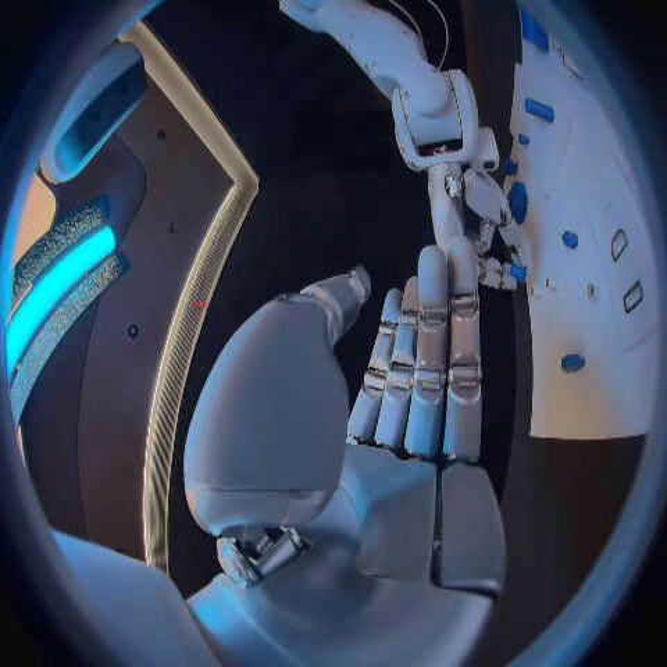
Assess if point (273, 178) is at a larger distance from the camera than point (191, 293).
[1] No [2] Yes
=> 2
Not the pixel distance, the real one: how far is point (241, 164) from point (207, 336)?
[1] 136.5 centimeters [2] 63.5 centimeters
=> 1
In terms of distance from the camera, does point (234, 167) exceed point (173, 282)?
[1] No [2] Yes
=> 2
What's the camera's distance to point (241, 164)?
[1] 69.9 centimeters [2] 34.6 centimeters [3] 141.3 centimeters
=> 3
